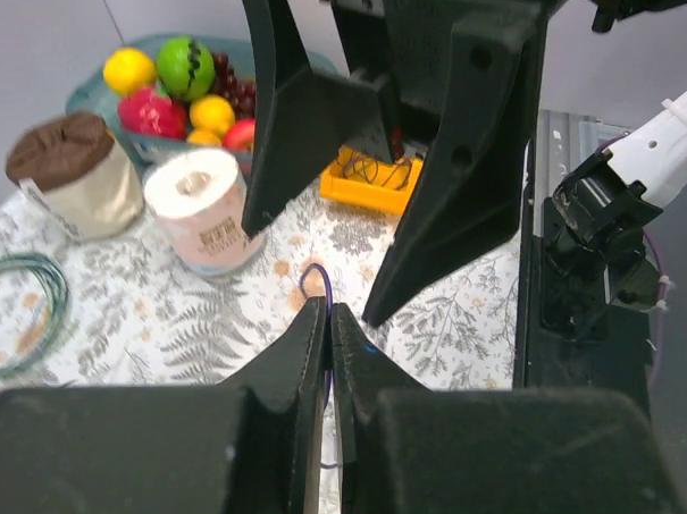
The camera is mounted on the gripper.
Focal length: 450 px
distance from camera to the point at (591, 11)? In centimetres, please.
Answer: about 58.6 centimeters
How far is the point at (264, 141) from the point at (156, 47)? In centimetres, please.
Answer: about 63.4 centimeters
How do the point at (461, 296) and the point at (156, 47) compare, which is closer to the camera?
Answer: the point at (461, 296)
